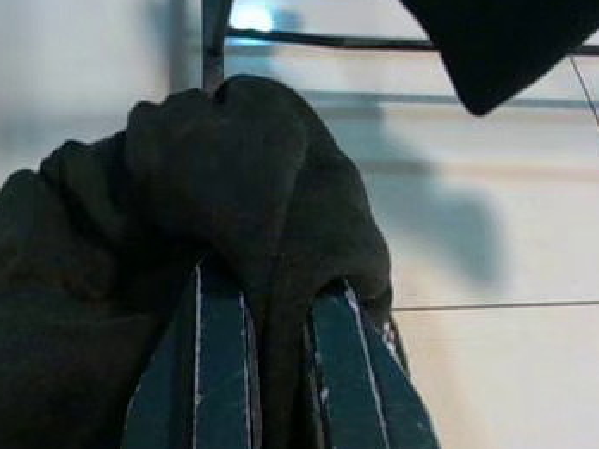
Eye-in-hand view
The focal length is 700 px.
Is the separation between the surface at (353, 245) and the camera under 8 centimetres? no
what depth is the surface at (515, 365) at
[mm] 855 millimetres
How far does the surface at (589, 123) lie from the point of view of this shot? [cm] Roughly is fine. 106 centimetres
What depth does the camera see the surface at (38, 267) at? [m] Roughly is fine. 0.13 metres
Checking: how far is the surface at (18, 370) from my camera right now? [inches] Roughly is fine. 4 inches
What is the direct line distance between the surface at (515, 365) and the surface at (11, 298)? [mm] 806 millimetres
